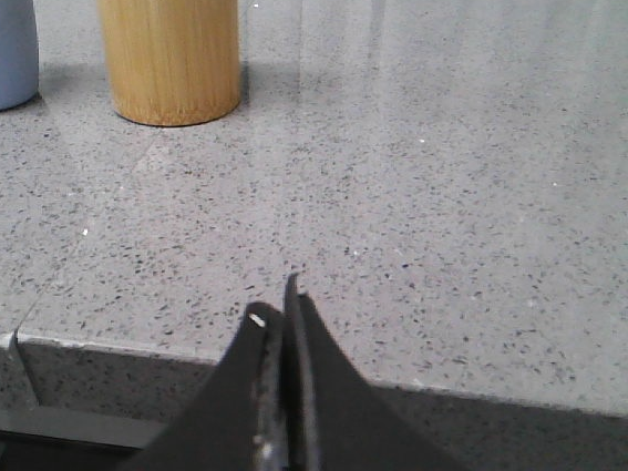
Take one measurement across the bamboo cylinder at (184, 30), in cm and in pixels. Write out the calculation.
Actual size ≈ 7.5 cm
Endpoints: (101, 33), (238, 29)
Size in the image = √((238 − 101)² + (33 − 29)²) = 137 px
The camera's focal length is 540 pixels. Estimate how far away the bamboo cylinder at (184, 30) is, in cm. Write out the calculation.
Depth = focal length × actual size ÷ size in the image = 540 × 7.5 ÷ 137 = 29.6 cm
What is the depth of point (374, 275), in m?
0.211
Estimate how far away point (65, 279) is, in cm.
21.0
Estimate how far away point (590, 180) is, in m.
0.267
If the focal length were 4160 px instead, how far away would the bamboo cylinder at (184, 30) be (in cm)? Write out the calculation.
Depth = focal length × actual size ÷ size in the image = 4160 × 7.5 ÷ 137 = 227.7 cm
